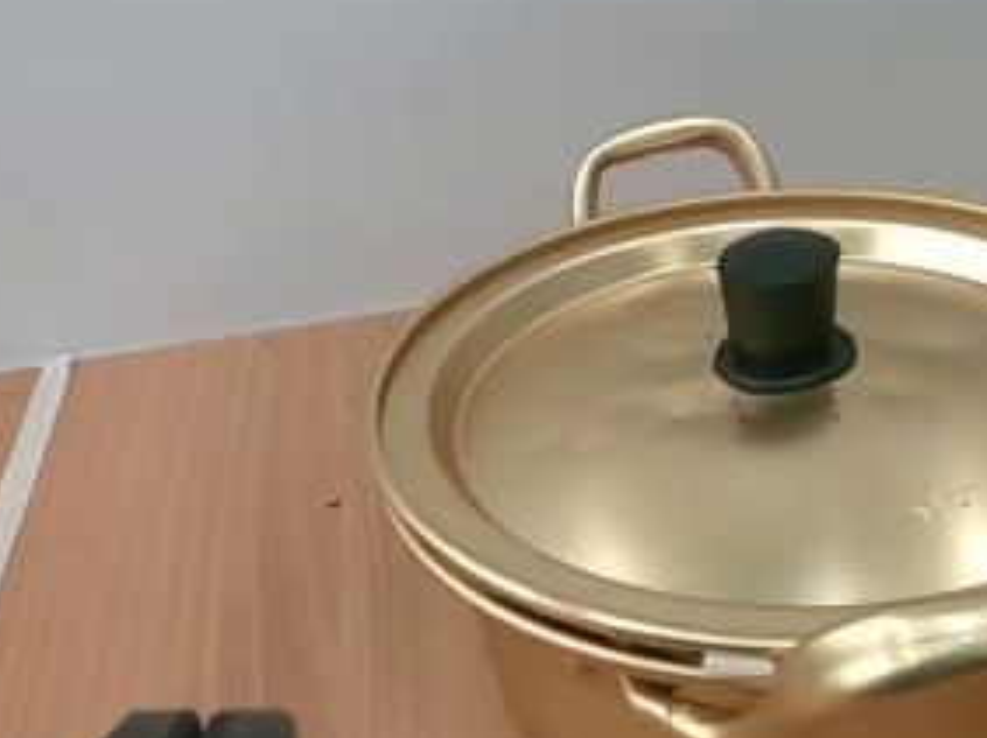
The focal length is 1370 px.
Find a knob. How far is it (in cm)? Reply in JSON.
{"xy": [782, 344], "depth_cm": 26.4}
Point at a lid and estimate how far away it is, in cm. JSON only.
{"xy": [705, 424], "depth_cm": 26.3}
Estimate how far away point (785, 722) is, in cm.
20.0
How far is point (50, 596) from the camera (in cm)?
38.7
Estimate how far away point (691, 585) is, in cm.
23.5
